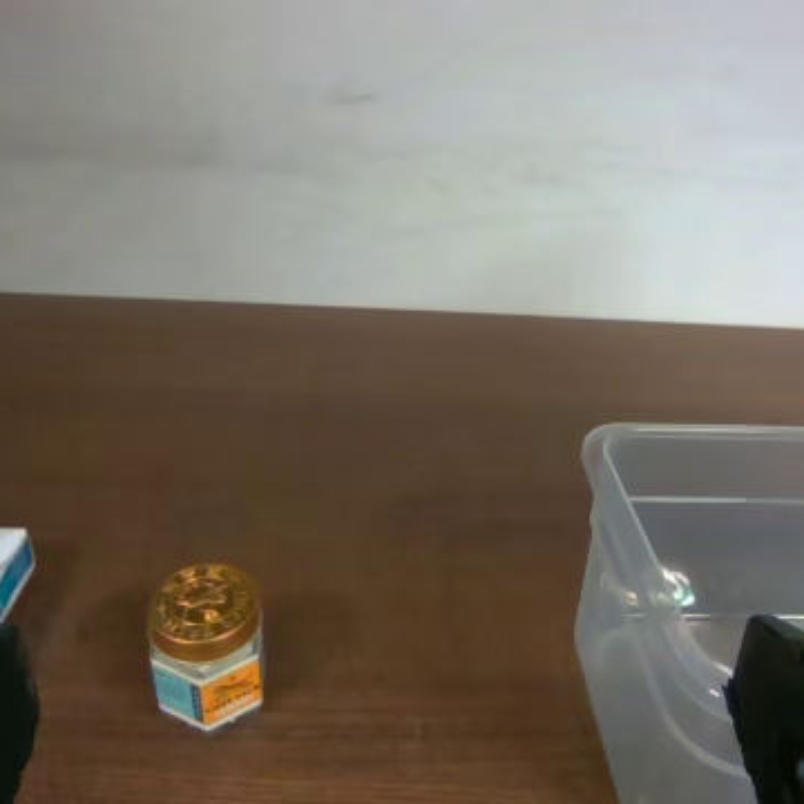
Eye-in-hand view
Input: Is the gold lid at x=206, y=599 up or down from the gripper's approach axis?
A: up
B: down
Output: B
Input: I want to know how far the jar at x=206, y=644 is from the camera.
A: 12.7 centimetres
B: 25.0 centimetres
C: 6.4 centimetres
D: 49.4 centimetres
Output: B
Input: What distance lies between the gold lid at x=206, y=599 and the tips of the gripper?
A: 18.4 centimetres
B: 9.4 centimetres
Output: A
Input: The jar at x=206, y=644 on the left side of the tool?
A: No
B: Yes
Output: B
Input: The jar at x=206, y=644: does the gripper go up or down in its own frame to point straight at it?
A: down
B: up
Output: A
